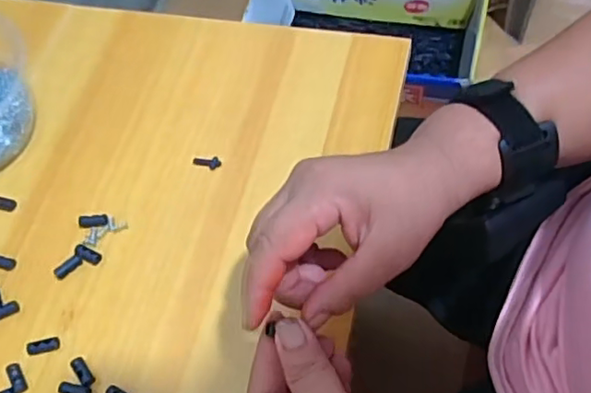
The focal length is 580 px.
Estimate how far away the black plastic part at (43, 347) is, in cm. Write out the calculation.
Edges: (26, 350), (60, 342)
Real size ≈ 2.2 cm
Size in pixels = sqrt((60 - 26)^2 + (350 - 342)^2) = 35 px
Distance = focal length * real size / size in pixels = 580 * 2.2 / 35 = 36.5 cm
